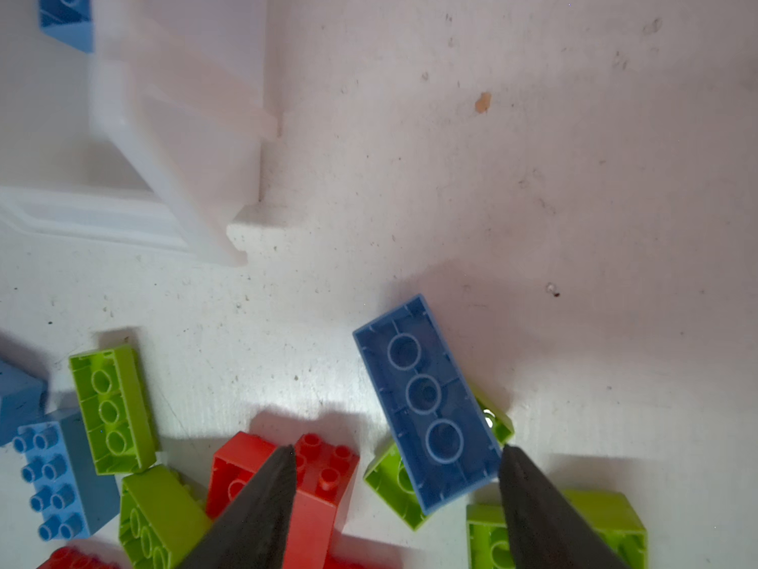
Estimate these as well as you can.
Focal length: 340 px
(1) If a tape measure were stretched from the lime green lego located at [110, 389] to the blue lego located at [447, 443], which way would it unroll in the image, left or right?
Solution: right
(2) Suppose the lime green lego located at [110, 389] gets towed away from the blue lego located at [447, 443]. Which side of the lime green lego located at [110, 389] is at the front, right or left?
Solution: left
